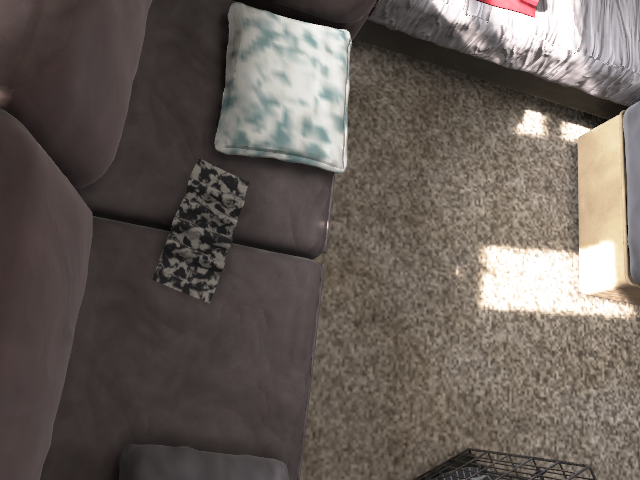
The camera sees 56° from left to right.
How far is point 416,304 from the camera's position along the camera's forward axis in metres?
1.989

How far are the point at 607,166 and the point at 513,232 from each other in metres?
0.410

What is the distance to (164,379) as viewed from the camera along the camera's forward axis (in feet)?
4.129

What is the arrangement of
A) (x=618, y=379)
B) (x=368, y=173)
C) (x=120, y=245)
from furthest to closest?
(x=618, y=379), (x=368, y=173), (x=120, y=245)

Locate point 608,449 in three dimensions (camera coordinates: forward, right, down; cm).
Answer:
(209.6, 101.3, 73.6)

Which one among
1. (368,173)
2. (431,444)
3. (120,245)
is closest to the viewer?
(120,245)

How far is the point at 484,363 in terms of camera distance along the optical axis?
2.018 m

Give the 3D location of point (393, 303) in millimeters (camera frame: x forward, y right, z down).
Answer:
(1962, 242, 209)

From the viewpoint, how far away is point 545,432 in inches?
79.93

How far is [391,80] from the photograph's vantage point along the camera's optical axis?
2.179 meters

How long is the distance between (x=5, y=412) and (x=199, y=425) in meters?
0.496

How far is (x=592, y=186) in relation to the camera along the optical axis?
2.216 metres

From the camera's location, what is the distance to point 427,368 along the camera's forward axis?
6.382 ft

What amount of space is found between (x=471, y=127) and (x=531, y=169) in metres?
0.290

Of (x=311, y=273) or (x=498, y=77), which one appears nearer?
(x=311, y=273)

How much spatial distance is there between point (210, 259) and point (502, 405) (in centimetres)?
120.3

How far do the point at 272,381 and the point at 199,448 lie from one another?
0.680ft

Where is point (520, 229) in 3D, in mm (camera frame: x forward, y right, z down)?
(2205, 740, -39)

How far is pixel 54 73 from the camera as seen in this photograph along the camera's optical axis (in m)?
0.898

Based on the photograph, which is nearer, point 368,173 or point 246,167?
point 246,167

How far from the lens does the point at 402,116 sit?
2156 mm

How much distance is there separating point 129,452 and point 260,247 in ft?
1.756
